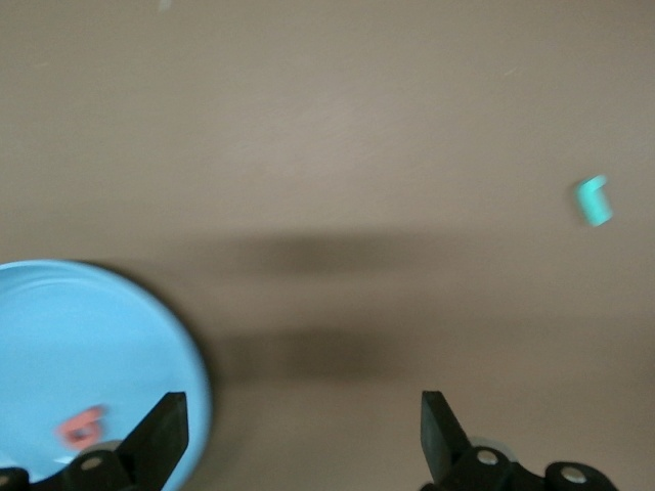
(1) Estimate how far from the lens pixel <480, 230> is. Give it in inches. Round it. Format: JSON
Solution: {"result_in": 11}
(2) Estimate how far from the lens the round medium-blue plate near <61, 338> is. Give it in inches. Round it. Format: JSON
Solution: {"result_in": 11}
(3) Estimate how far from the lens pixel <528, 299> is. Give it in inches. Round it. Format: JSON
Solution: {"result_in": 12}
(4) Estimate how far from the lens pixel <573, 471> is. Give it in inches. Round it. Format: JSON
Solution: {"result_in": 4}
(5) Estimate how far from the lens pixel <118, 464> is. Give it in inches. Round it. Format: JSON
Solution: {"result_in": 4}
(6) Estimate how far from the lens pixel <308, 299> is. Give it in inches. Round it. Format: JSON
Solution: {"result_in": 11}
